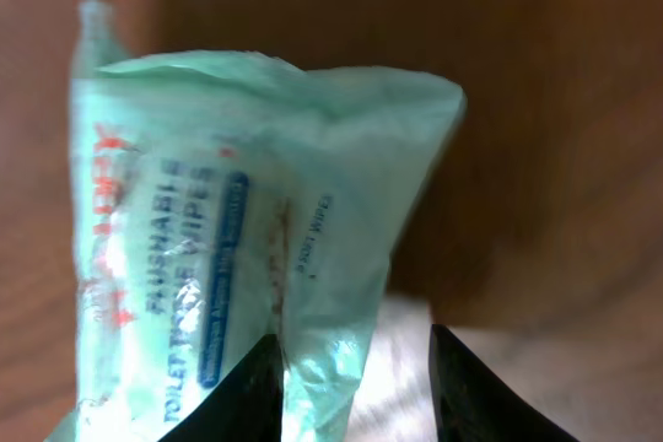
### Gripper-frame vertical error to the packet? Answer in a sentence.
To line the gripper up with the packet in its own frame, it must move 4.6 centimetres up.

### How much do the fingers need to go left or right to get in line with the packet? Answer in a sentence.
Laterally, the packet lies away from the gripper tips by 2.0 centimetres to the left.

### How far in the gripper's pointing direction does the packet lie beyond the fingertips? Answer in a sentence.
Ignoring sideways offset, the packet is ahead of the fingertips along the approach axis by 1.4 centimetres.

